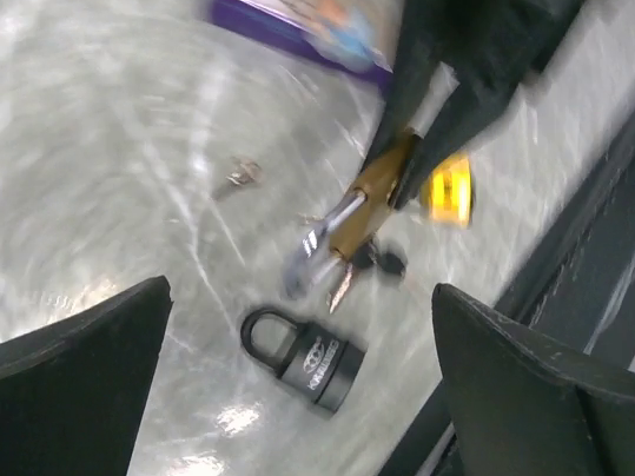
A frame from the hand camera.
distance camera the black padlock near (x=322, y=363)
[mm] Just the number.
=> 330
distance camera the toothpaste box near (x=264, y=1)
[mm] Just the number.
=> 348
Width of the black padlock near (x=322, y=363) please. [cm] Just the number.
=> 4.9
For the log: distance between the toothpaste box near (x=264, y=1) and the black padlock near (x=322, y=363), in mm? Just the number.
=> 273
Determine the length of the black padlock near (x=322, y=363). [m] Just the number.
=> 0.090
